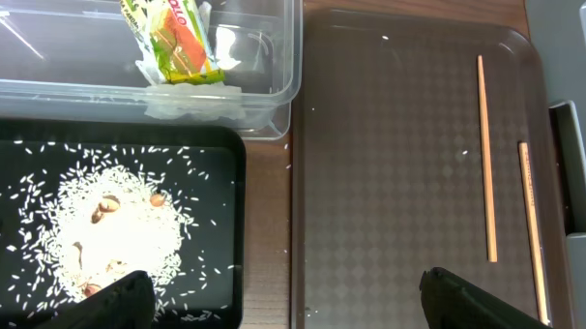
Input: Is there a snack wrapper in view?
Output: Yes.
